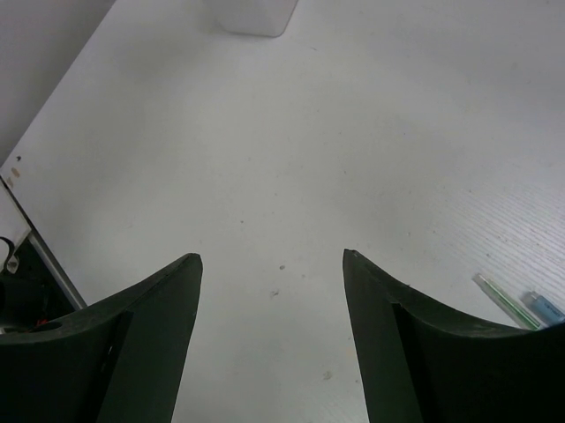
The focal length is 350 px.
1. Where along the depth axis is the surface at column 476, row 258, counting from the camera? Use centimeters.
28.6
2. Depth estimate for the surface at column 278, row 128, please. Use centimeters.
39.2
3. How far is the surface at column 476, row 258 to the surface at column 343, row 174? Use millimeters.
140
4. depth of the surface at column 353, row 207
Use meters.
0.337
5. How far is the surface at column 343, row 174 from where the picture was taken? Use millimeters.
348
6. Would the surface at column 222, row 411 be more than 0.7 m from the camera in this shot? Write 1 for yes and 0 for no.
0
